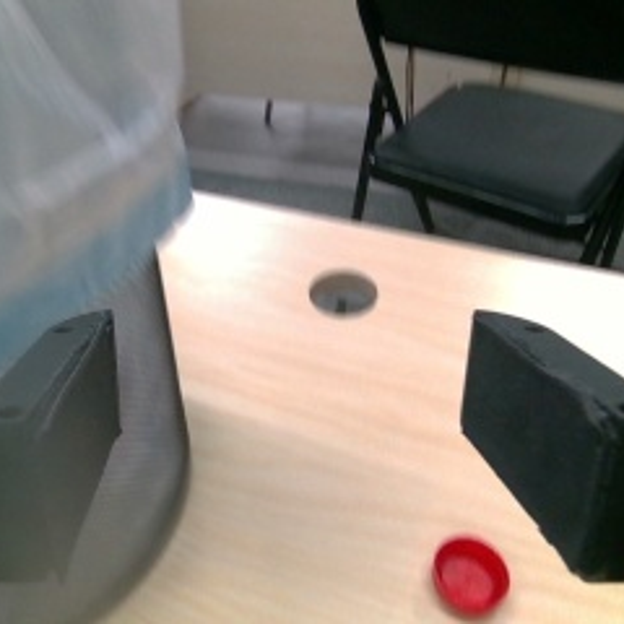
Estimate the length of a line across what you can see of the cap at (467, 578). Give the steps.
Physical size: about 3.4 cm
Opposite edges: (432, 578), (508, 578)
Size in pixels = 508 - 432 = 76 px
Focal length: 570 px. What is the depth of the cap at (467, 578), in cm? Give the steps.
Depth = focal length * physical size / size in pixels = 570 * 3.4 / 76 = 25.5 cm
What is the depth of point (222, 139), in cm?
210.9
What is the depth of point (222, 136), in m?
2.12
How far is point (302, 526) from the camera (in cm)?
29.1
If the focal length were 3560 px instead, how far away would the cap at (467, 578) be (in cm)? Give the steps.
Depth = focal length * physical size / size in pixels = 3560 * 3.4 / 76 = 159.3 cm
